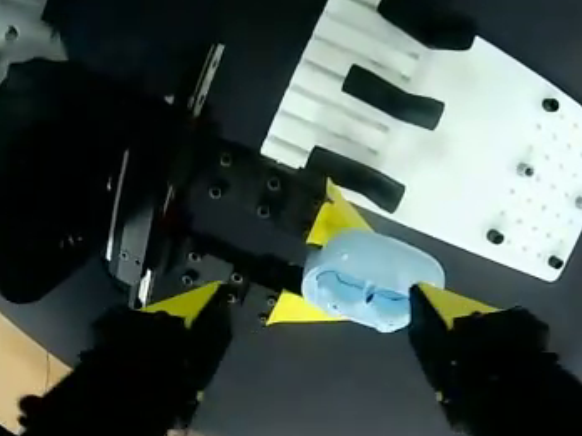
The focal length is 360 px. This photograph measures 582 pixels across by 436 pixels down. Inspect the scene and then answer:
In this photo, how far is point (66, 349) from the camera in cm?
34.0

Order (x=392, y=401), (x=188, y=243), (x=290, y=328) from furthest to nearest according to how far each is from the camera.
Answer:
(x=392, y=401) > (x=290, y=328) > (x=188, y=243)

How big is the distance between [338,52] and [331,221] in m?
0.155

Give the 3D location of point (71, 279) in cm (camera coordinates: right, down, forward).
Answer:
(-22.4, 7.1, 30.8)

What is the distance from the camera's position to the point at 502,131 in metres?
0.234

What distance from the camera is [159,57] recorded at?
0.799 ft

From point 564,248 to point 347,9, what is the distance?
285 mm

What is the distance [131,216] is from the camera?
13.6cm

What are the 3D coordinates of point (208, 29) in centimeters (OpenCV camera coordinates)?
(-6.6, -13.9, 23.5)

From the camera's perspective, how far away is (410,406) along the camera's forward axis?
1.058 ft

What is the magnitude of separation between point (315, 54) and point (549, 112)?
20.0 cm

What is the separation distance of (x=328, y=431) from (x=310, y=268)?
30.3cm

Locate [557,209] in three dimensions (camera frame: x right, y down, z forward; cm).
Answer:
(23.2, 0.2, 24.8)

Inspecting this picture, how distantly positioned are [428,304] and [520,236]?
225mm

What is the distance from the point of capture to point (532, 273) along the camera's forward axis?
0.265 meters

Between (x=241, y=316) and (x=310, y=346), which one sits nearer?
(x=241, y=316)

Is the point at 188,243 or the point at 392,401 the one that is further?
the point at 392,401

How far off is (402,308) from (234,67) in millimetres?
203

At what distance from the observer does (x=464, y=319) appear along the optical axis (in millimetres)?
79

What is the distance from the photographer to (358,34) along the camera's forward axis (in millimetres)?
223

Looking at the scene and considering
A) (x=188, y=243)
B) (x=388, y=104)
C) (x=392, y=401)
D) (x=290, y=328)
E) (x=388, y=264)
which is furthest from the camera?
(x=392, y=401)

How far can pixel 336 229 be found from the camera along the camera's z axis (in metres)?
0.128
